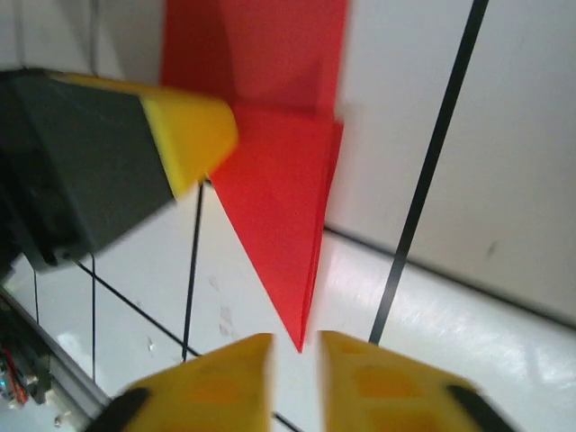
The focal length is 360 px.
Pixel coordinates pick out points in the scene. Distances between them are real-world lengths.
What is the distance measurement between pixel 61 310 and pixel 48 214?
0.730 feet

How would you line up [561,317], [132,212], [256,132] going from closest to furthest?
[561,317] < [132,212] < [256,132]

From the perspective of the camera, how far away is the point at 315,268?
14.2 centimetres

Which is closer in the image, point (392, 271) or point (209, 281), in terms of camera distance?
point (392, 271)

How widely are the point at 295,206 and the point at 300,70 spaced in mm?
51

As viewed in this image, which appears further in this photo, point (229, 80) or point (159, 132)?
point (229, 80)

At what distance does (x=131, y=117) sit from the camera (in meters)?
0.11

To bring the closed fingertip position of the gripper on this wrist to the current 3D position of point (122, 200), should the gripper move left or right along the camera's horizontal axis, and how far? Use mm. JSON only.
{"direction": "left", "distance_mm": 57}

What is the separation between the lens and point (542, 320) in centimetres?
10.2

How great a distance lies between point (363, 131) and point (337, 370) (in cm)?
8.2

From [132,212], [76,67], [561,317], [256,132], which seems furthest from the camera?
[76,67]

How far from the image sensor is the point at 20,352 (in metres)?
0.35

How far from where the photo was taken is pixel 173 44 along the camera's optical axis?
16.7 cm

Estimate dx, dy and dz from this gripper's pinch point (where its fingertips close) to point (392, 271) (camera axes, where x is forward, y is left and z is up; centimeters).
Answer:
(3.3, -3.5, 1.6)

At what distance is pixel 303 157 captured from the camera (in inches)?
5.34

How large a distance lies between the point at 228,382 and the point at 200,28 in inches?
5.80

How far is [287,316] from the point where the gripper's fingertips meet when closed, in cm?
6.3

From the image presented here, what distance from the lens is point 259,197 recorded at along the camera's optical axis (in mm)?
151

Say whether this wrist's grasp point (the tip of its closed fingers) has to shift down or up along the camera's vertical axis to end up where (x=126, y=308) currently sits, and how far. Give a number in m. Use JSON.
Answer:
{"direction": "down", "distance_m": 0.025}

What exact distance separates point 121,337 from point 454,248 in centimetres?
22.6

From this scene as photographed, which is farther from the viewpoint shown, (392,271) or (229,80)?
(229,80)

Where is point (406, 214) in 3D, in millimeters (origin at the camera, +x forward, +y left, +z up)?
(120, -40, 2)

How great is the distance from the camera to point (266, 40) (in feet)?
0.45

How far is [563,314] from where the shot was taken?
0.10m

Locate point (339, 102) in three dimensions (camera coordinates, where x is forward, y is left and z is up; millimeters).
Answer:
(126, -18, 42)

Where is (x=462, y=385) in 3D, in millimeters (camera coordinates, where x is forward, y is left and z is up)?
(63, -31, -30)

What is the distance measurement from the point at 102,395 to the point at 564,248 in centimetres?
31.8
